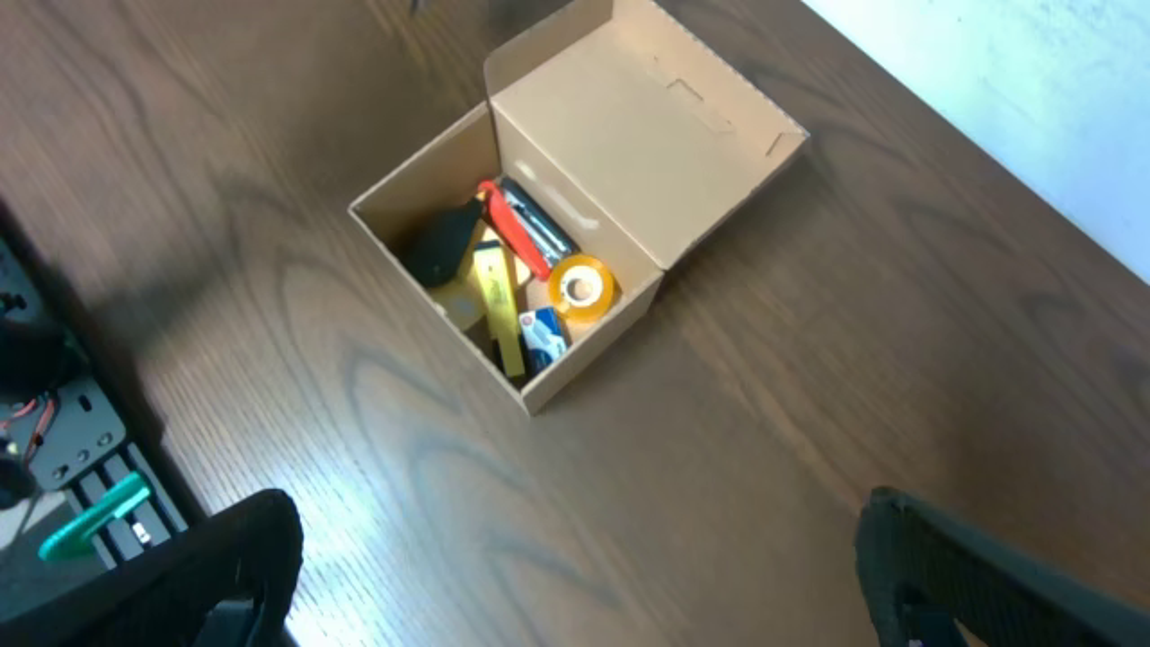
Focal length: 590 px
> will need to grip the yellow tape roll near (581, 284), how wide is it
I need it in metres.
The yellow tape roll near (581, 284): about 0.054 m.
